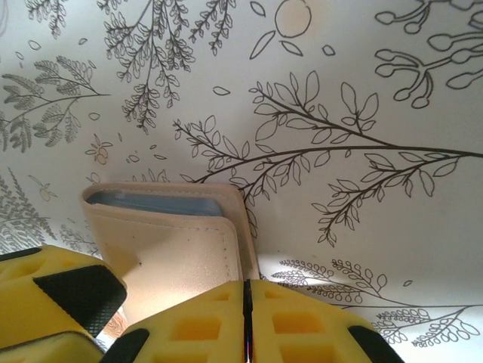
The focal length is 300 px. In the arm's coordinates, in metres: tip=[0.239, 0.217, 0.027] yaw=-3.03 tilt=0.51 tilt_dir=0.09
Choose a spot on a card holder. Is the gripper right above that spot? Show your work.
Card holder: at (170, 257)
Spot straight below the gripper: (268, 263)
Offset right in the picture ≈ -0.032 m
Offset up in the picture ≈ 0.003 m
Picture right, in the arm's axes = (cos(yaw), sin(yaw)) = (cos(-3.03), sin(-3.03)) = (-0.994, -0.111)
Picture up, in the arm's axes = (-sin(yaw), cos(yaw)) = (0.111, -0.994)
Move = offset right · picture right + offset up · picture up = -0.032 · (-0.994, -0.111) + 0.003 · (0.111, -0.994) = (0.032, 0.001) m
Goal = tip + move = (0.239, 0.217) + (0.032, 0.001) = (0.271, 0.218) m
Length of the move = √(0.032² + 0.001²) = 0.032 m
Lined up (within 0.02 m)? 0.032 ≥ 0.02, so no
